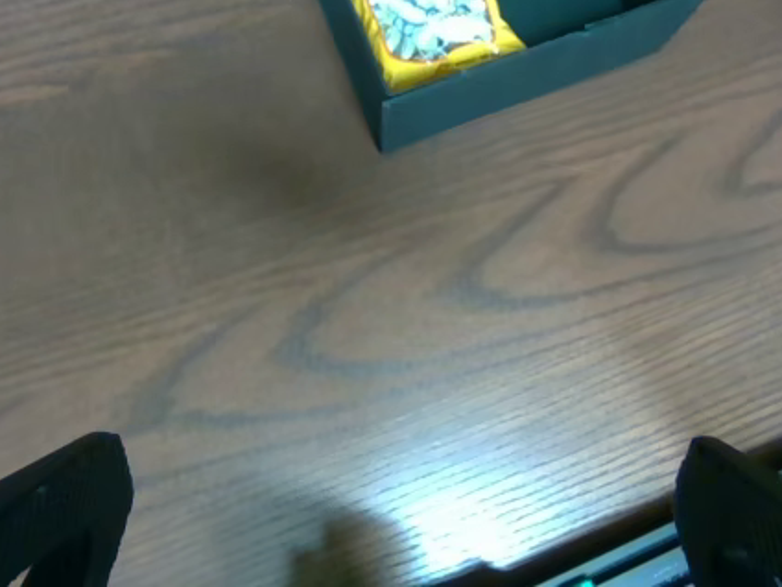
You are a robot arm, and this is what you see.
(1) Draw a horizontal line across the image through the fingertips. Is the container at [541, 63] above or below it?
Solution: The container at [541, 63] appears above the fingertips in the image.
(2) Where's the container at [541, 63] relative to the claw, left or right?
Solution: Right, no doubt.
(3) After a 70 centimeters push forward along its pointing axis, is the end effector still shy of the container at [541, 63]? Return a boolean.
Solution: False
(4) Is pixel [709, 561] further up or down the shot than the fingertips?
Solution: Pixel [709, 561] is further down in the shot.
